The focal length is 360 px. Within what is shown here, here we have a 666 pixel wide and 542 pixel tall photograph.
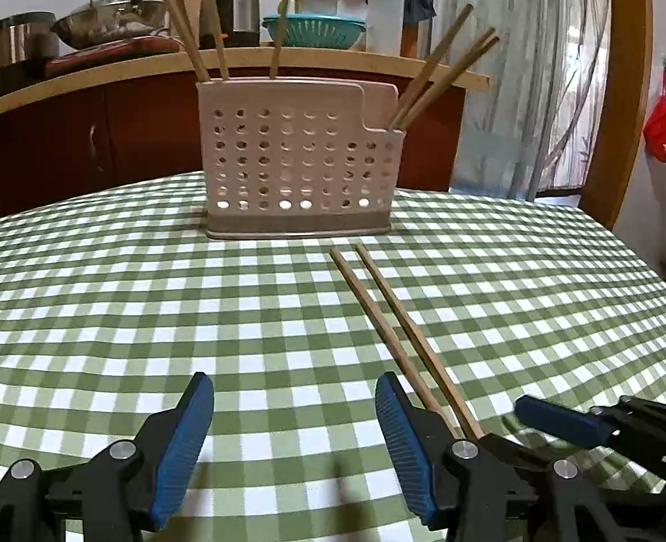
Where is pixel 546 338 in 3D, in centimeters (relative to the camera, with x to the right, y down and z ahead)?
(17.5, 5.1, 25.0)

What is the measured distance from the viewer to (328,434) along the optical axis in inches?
6.66

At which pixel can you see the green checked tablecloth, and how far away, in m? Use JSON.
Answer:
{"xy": [63, 323], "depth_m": 0.208}

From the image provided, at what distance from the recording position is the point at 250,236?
1.077 ft

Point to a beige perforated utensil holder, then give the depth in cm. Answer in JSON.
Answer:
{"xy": [299, 166], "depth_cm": 30.2}

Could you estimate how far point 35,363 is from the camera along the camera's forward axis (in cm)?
17.1

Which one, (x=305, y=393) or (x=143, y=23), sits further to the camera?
(x=143, y=23)

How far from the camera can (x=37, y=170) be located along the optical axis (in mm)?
575

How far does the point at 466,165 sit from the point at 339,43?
102.9cm

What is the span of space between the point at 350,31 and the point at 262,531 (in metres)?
1.026

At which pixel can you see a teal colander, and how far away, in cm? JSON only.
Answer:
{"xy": [312, 30], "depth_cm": 78.5}

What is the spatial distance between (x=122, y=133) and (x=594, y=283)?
816 mm

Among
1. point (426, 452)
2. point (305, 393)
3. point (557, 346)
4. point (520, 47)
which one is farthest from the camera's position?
point (520, 47)

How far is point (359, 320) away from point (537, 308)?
0.168m

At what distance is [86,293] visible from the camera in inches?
9.40

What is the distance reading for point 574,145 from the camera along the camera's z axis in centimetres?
166.6

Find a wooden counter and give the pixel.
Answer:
(7,103)

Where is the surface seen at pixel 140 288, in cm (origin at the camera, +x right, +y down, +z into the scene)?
(-15.1, 1.2, 25.3)

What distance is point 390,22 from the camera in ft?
2.730

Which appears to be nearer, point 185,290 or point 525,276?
point 185,290

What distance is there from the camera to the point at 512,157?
1.585 metres

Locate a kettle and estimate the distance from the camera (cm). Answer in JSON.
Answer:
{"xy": [237, 3], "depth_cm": 62.1}
